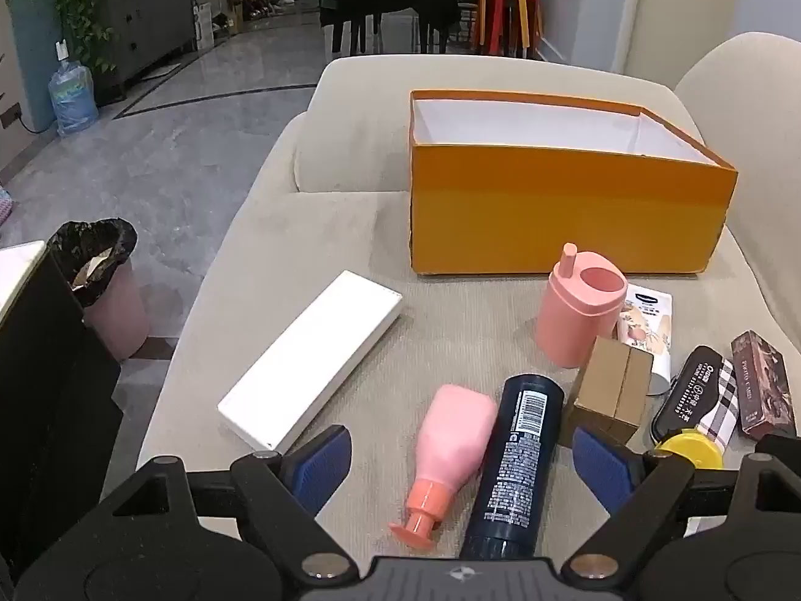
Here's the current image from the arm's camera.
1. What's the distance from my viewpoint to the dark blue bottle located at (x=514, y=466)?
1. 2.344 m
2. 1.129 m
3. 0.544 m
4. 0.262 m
4
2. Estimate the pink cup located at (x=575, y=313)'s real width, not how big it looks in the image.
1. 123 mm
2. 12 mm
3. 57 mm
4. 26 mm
3
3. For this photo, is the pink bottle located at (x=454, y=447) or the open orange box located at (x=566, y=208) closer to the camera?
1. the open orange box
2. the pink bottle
2
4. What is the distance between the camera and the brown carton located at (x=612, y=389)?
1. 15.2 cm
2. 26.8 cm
2
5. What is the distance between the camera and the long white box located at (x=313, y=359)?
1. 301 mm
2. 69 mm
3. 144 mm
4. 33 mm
1
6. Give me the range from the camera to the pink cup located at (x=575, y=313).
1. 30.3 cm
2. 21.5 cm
1
